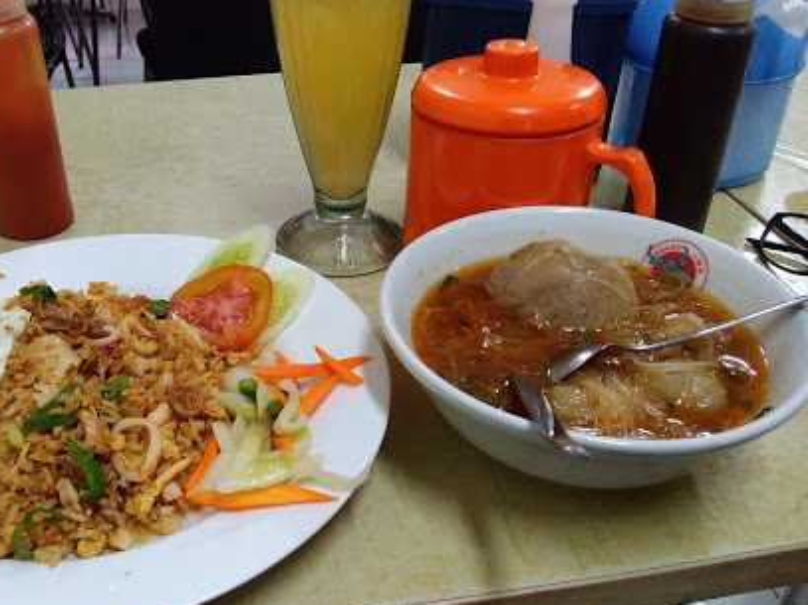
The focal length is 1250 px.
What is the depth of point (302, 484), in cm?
58.1
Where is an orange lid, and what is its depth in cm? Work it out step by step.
Location: (509, 92)
Endpoints: (413, 90), (606, 98)
Size in pixels = √((606 - 413)² + (98 - 90)²) = 193 px
True size ≈ 10.5 cm
Depth = focal length · true size / size in pixels = 1250 · 10.5 / 193 = 68.0 cm
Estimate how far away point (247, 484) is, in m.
0.583
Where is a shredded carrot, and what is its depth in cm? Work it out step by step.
Location: (261, 496)
Endpoints: (191, 500), (332, 496)
Size in pixels = √((332 - 191)² + (500 - 496)²) = 141 px
True size ≈ 6.5 cm
Depth = focal length · true size / size in pixels = 1250 · 6.5 / 141 = 57.6 cm
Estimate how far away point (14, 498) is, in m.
0.589
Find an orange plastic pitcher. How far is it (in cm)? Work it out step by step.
Location: (509, 137)
Endpoints: (409, 143), (640, 151)
Size in pixels = √((640 - 409)² + (151 - 143)²) = 231 px
True size ≈ 12.6 cm
Depth = focal length · true size / size in pixels = 1250 · 12.6 / 231 = 68.2 cm
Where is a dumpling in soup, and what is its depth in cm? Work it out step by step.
Location: (564, 288)
Endpoints: (491, 274), (638, 302)
Size in pixels = √((638 - 491)² + (302 - 274)²) = 150 px
True size ≈ 7.5 cm
Depth = focal length · true size / size in pixels = 1250 · 7.5 / 150 = 62.5 cm
